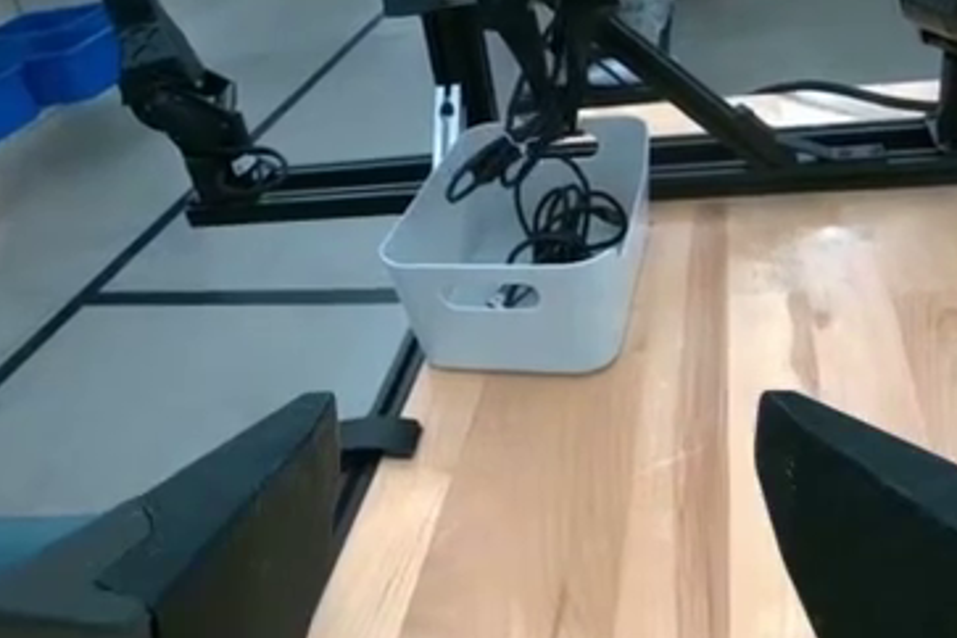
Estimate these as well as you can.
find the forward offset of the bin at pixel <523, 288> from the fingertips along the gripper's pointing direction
352 mm ahead.
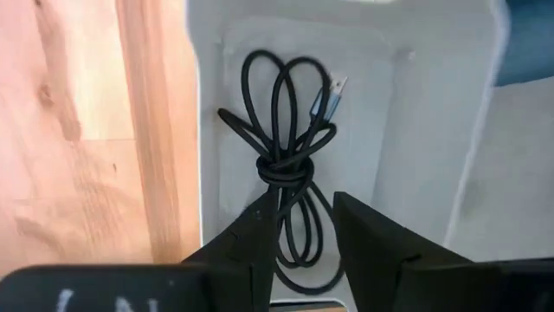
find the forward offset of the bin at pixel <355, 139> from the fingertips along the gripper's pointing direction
114 mm ahead.
